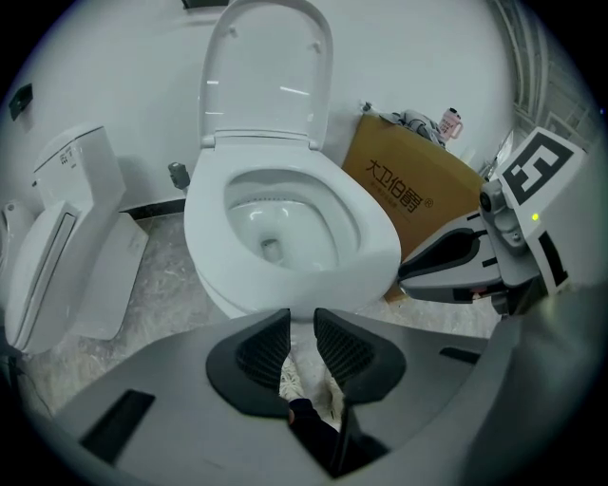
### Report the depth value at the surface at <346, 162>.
78.8cm

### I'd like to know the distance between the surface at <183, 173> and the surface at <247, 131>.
30.6cm

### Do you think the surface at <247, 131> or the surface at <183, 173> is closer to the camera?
the surface at <247, 131>

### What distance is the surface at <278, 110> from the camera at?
35.3cm

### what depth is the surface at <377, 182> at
61.1cm

